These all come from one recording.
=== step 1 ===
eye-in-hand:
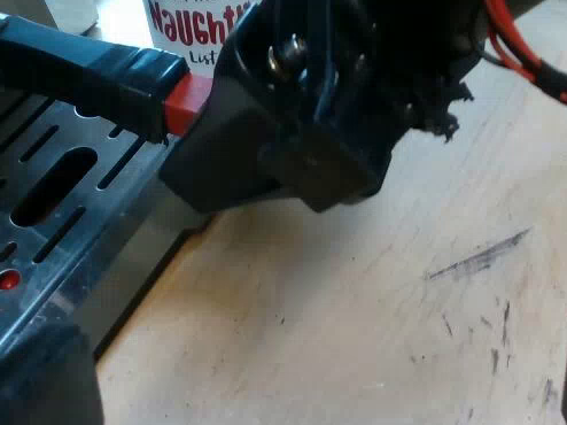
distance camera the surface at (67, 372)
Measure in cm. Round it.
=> 11 cm
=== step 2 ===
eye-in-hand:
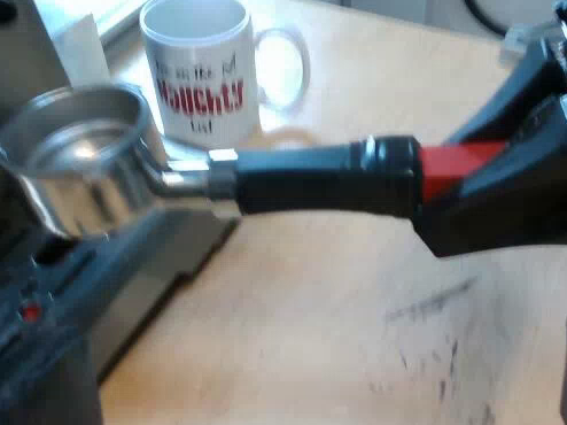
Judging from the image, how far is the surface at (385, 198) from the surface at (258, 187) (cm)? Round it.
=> 5 cm
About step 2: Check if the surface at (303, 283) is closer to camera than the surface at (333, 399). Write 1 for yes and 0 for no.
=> 0
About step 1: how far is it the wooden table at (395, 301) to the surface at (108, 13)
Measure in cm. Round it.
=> 33 cm
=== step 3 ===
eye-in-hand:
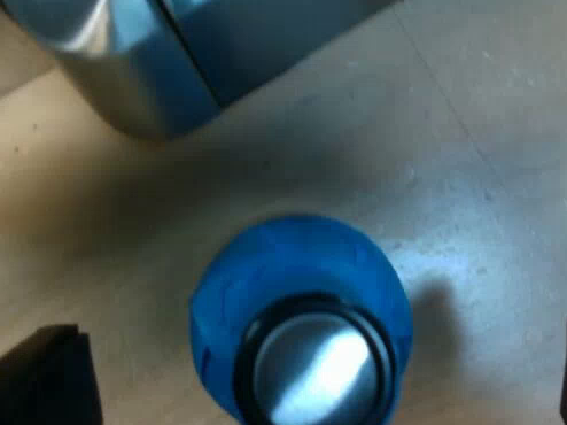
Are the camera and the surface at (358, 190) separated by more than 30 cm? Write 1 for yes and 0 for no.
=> 0
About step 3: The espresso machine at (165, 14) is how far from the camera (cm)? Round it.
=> 12 cm
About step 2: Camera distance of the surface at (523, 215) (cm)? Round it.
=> 24 cm
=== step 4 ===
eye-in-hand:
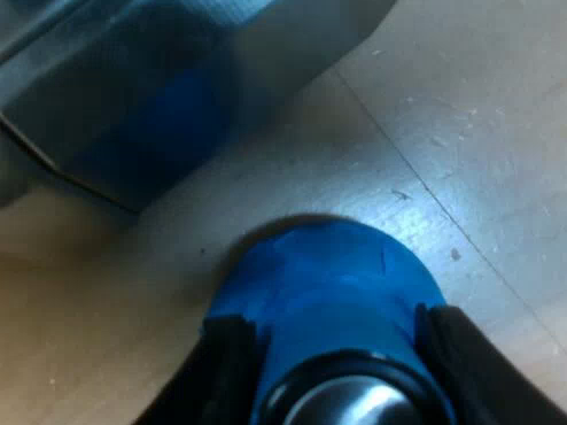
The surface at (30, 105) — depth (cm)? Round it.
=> 9 cm
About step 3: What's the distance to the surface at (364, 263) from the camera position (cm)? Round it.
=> 16 cm
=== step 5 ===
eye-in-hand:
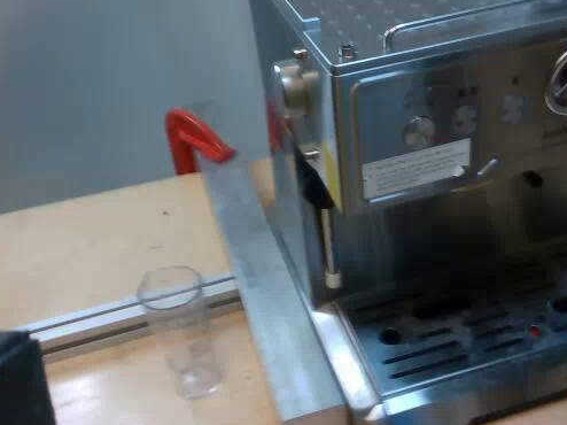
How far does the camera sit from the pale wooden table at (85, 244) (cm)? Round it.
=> 82 cm
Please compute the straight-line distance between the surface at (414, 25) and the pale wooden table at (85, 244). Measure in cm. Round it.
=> 54 cm
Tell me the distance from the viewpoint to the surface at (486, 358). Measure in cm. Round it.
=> 54 cm
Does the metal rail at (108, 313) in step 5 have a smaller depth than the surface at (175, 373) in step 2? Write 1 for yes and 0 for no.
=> 0
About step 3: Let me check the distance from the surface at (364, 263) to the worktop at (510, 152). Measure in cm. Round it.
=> 5 cm
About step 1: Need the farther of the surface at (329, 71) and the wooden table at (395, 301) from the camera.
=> the wooden table at (395, 301)
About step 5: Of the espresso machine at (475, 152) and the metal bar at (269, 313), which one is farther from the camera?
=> the metal bar
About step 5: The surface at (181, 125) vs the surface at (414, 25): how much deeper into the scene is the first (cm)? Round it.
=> 48 cm
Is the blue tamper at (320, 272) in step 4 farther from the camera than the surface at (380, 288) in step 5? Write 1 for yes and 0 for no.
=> 0
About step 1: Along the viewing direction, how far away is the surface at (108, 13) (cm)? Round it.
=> 55 cm
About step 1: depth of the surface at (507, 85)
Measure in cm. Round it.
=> 47 cm
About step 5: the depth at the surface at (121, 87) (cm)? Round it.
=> 118 cm
